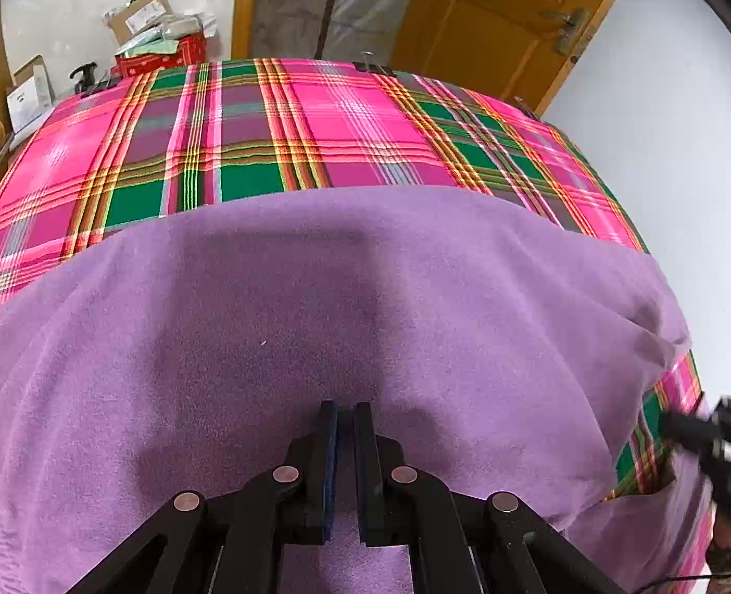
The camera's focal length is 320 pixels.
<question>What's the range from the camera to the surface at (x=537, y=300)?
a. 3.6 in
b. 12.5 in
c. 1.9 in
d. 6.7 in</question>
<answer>d</answer>
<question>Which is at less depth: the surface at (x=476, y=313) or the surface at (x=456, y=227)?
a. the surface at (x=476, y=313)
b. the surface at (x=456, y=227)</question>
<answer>a</answer>
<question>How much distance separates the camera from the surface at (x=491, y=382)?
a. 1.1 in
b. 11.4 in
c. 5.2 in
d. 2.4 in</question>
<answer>c</answer>
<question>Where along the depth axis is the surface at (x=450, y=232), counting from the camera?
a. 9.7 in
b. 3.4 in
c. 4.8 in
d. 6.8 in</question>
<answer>d</answer>
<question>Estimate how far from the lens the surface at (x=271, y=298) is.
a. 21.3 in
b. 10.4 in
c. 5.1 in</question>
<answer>c</answer>
